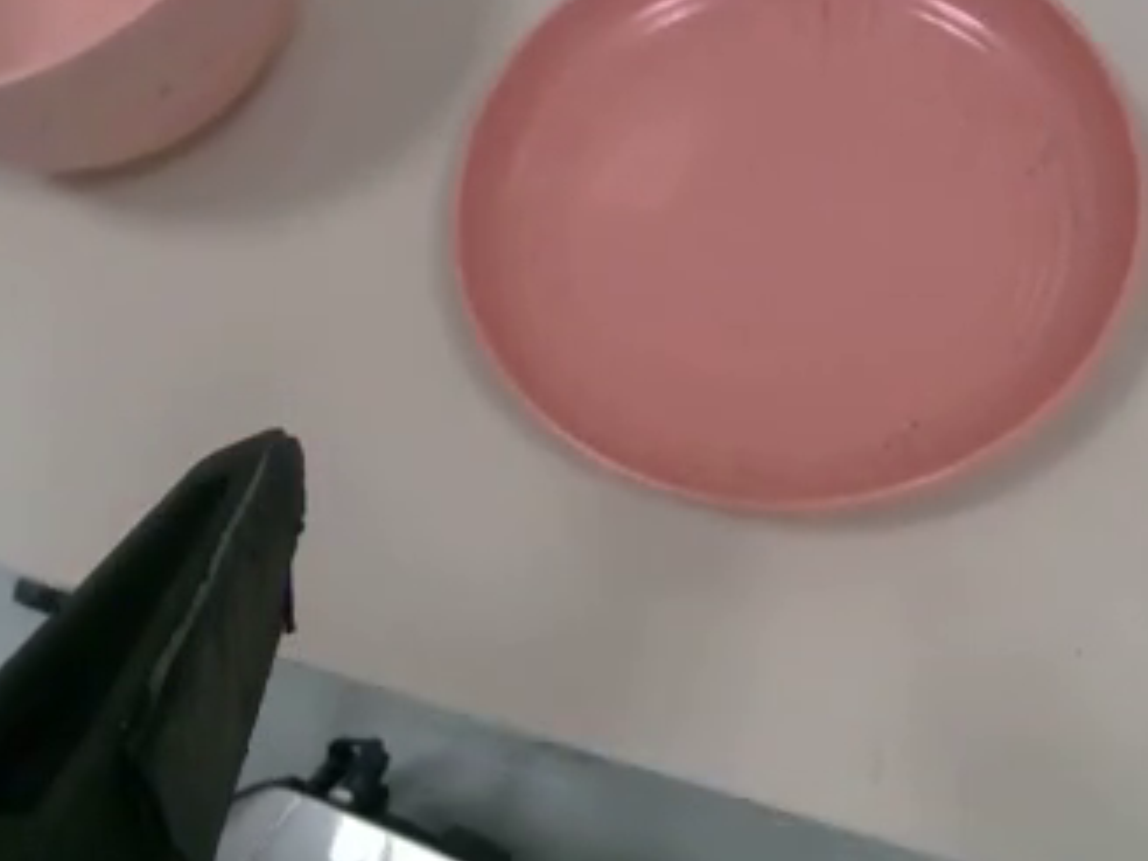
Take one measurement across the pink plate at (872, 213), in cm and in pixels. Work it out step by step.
Real size ≈ 18.1 cm
Edges: (460, 213), (1142, 213)
Size in the image = 1142 − 460 = 682 px
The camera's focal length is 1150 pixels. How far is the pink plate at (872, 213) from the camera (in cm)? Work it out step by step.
Depth = focal length × real size / size in the image = 1150 × 18.1 / 682 = 30.5 cm
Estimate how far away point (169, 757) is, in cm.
8.8
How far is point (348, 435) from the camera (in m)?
0.314
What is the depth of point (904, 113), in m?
0.331
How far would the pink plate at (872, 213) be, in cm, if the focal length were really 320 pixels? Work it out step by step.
Depth = focal length × real size / size in the image = 320 × 18.1 / 682 = 8.5 cm
